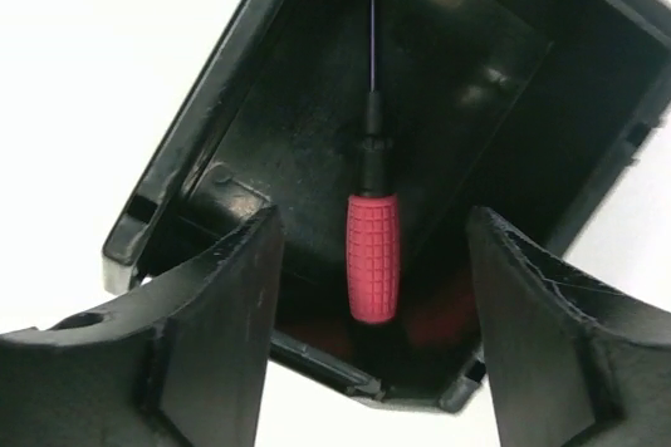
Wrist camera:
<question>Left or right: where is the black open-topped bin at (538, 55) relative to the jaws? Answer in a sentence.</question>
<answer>For alignment with the black open-topped bin at (538, 55), the direction of travel is right.</answer>
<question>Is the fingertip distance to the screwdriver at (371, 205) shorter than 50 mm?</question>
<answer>nope</answer>
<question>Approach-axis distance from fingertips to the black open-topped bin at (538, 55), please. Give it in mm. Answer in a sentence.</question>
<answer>Counting only the direction the gripper points, the black open-topped bin at (538, 55) is ahead of the jaw tips by 99 mm.</answer>
